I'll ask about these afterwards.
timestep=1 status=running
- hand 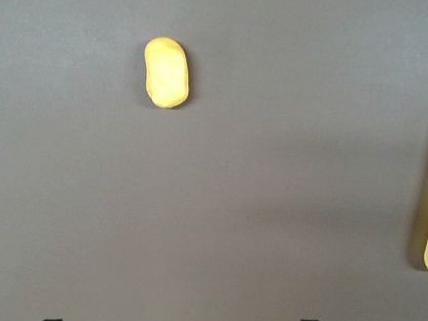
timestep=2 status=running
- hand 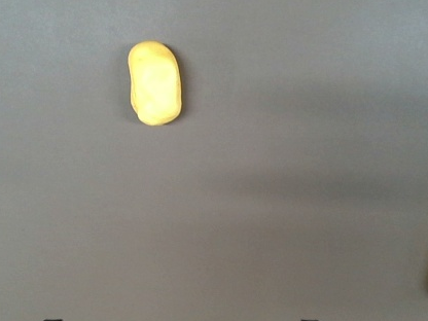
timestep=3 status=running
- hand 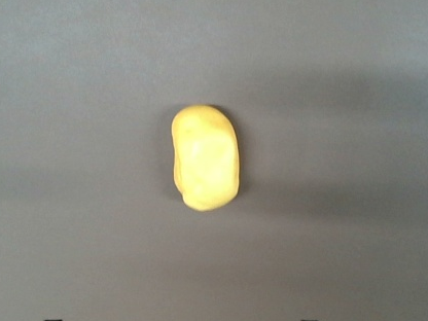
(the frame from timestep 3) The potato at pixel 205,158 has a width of 2.1 inches.
